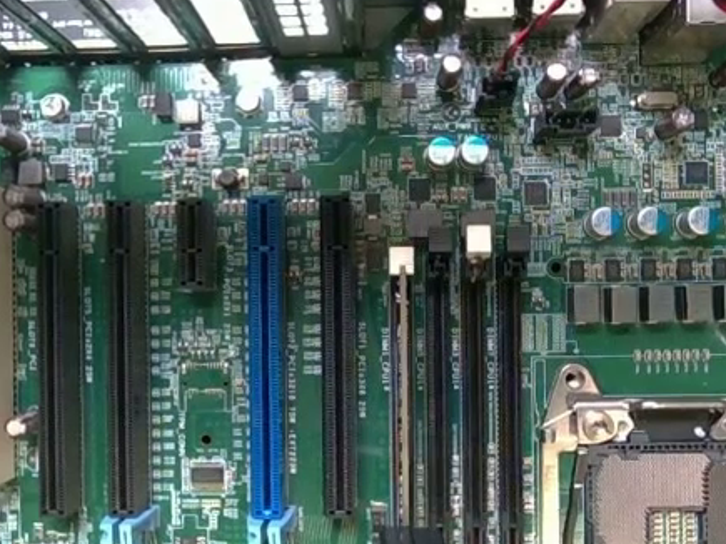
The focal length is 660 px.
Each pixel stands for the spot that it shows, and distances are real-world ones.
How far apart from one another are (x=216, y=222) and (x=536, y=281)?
0.10 meters

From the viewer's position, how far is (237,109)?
0.20 metres

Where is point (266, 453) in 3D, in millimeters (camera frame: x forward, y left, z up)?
(183, 27, -51)

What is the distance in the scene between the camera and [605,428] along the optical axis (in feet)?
0.60

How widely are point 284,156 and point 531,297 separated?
0.08 metres

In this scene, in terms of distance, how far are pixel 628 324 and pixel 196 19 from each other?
0.478 feet

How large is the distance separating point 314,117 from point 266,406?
0.279 feet

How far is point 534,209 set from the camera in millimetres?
192

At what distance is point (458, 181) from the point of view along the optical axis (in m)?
0.19

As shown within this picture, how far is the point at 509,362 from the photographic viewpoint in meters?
0.19

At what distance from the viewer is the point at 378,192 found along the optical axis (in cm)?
19.4

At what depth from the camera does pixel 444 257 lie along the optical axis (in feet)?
0.58

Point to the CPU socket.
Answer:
[680, 521]

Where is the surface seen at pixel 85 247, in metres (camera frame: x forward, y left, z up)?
(0.195, 0.082, 0.007)

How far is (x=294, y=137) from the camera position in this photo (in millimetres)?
196
